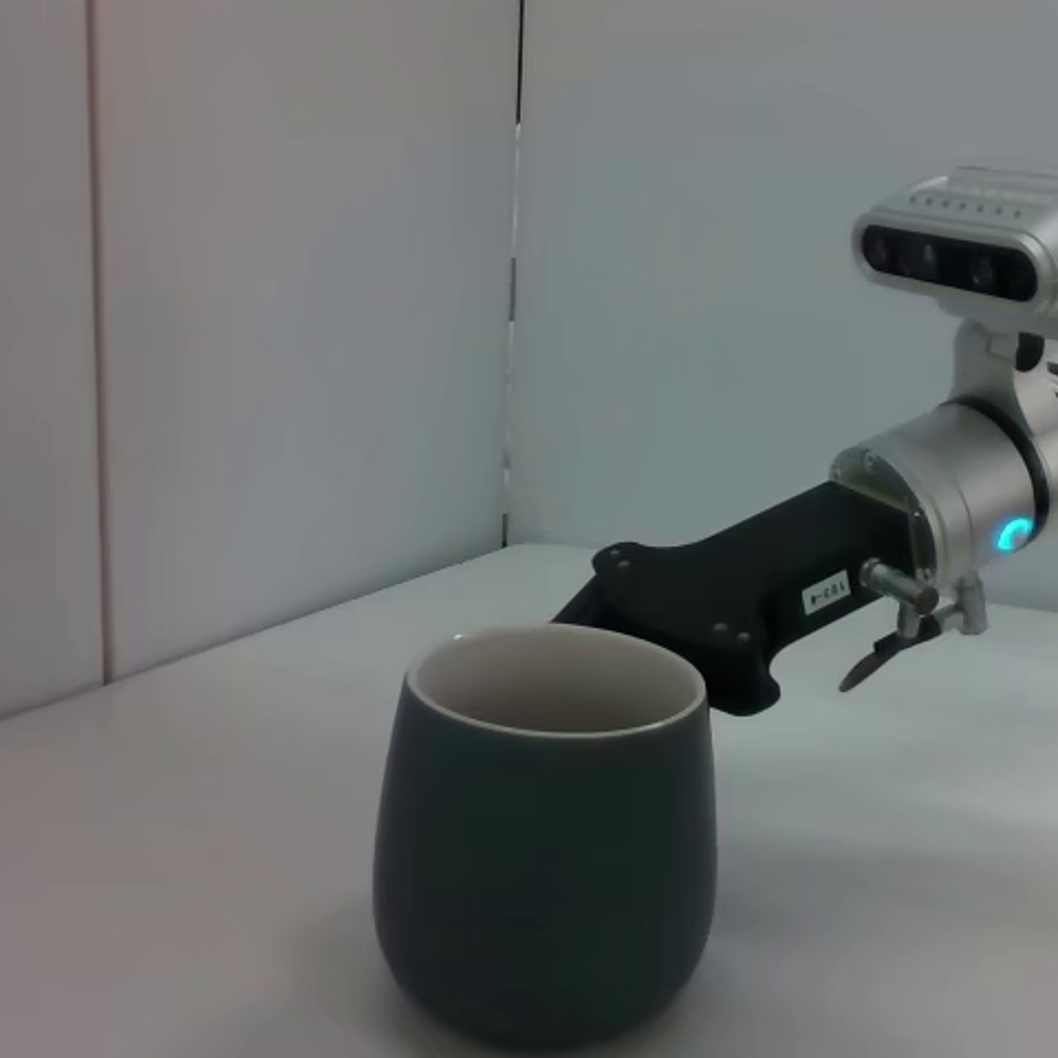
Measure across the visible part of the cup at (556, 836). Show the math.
Real span ≈ 8.9 cm
Endpoints: (378, 836), (715, 836)
Span in the image = 715 − 378 = 337 px
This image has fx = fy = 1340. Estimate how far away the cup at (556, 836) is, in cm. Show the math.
Distance = focal length × real span ÷ span in the image = 1340 × 8.9 ÷ 337 = 35.4 cm
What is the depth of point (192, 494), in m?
0.664
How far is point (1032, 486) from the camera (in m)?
0.439
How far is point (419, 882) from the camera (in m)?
0.336
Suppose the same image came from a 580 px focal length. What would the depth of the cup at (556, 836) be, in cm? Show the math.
Distance = focal length × real span ÷ span in the image = 580 × 8.9 ÷ 337 = 15.3 cm
